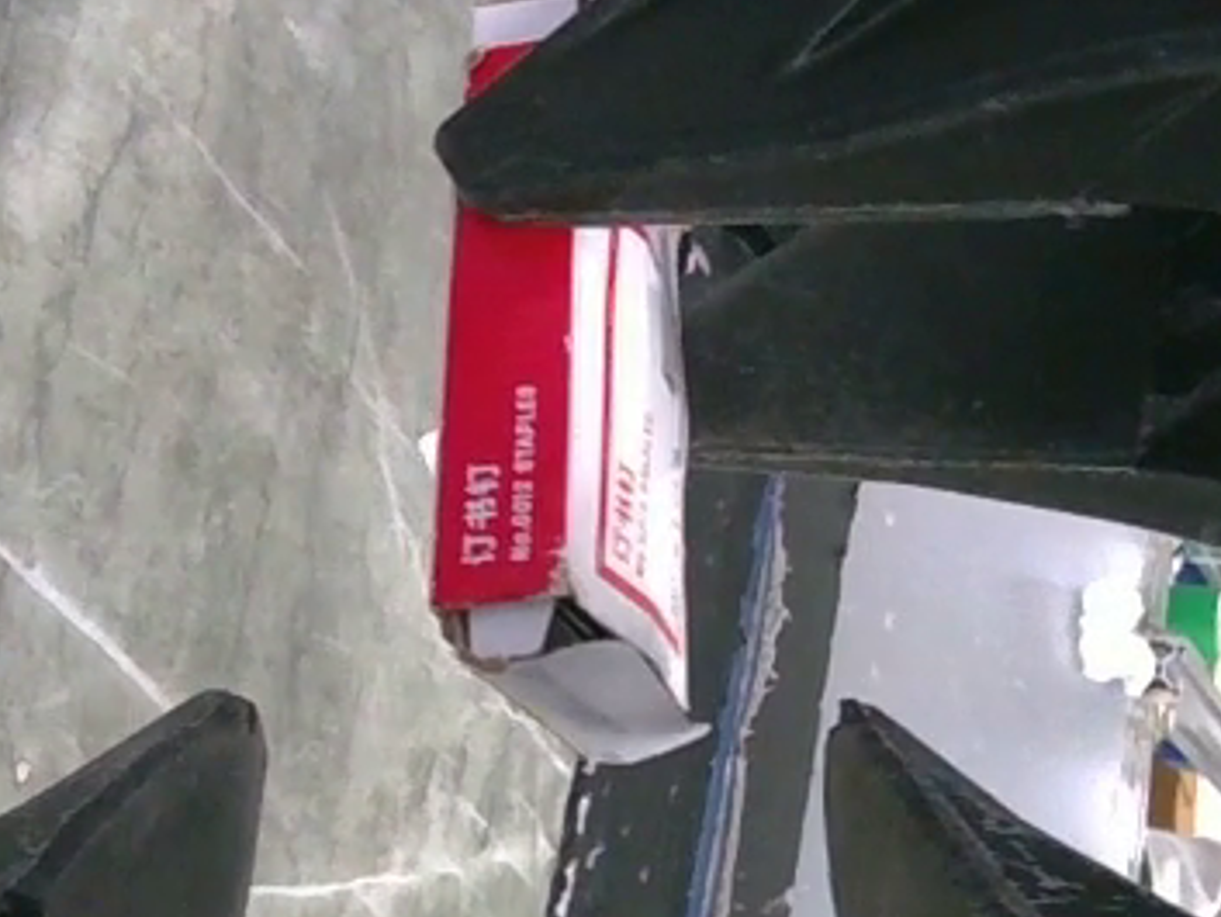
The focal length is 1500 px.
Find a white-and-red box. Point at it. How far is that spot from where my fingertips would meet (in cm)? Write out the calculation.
Where the fingertips would meet: at (536, 725), depth ≈ 14.9 cm
White-and-red box: at (555, 565), depth ≈ 13.8 cm
Ahead = object depth − fingertip depth = 13.8 − 14.9 = -1.1 cm
Right of the fingertips ≈ 0.2 cm
Down from the fingertips ≈ -1.6 cm
Total distance = √(ahead² + right² + down²) = √((-1.1)² + 0.2² + (-1.6)²) = 2.0 cm
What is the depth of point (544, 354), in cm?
14.7
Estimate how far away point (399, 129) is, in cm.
29.0
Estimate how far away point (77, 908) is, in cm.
9.8
